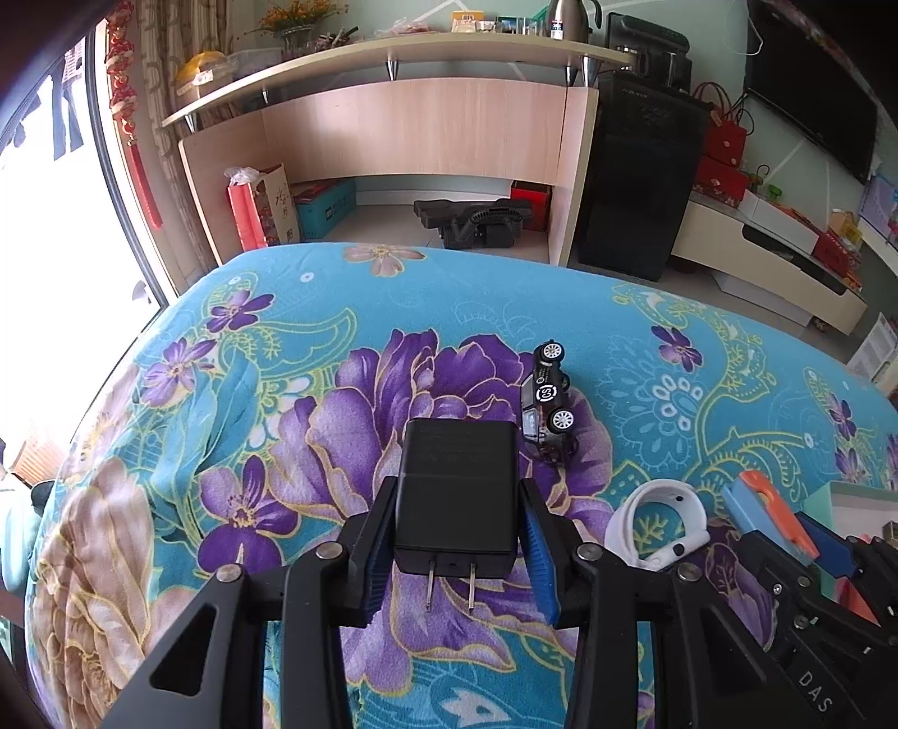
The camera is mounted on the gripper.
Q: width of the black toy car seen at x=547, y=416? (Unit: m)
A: 0.025
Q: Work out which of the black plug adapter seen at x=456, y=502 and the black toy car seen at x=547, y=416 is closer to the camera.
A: black plug adapter
